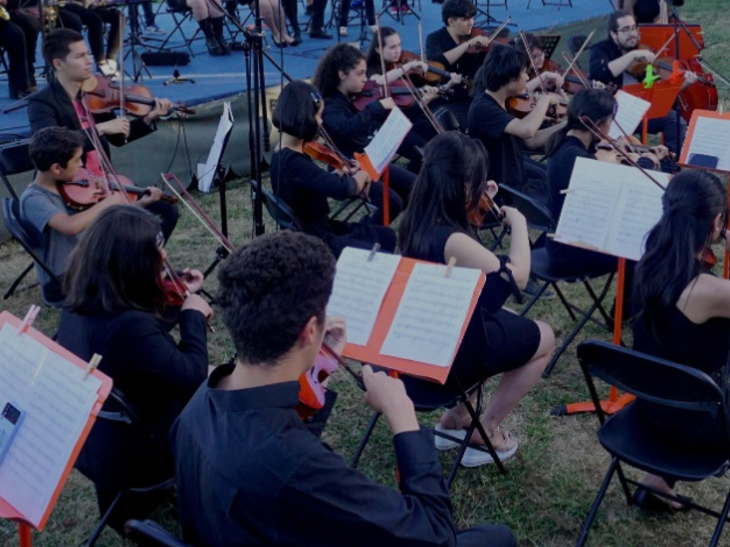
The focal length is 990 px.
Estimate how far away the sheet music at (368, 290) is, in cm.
324.0
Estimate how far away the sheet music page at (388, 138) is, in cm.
494.5
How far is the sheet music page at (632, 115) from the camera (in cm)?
574.2
